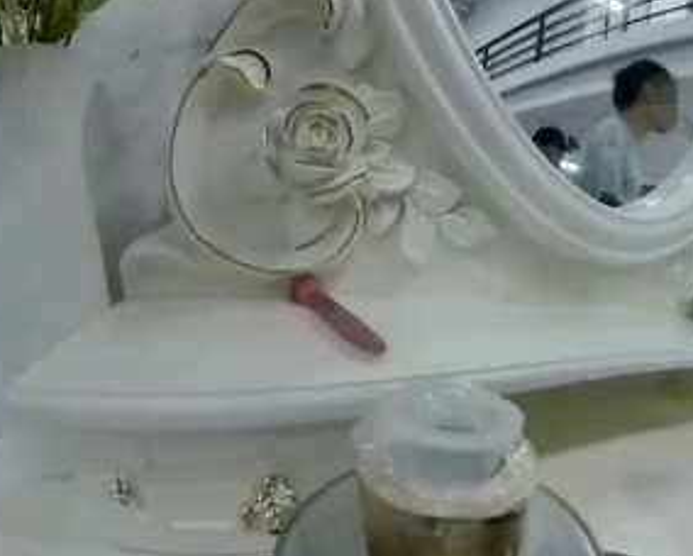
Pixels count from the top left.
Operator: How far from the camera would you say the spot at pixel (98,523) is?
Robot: 13.5 centimeters
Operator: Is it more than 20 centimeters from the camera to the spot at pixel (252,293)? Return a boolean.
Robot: True
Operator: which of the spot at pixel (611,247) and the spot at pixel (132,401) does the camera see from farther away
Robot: The spot at pixel (611,247)
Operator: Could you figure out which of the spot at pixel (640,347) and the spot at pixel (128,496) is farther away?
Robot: The spot at pixel (640,347)
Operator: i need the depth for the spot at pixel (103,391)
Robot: 12.3 centimeters
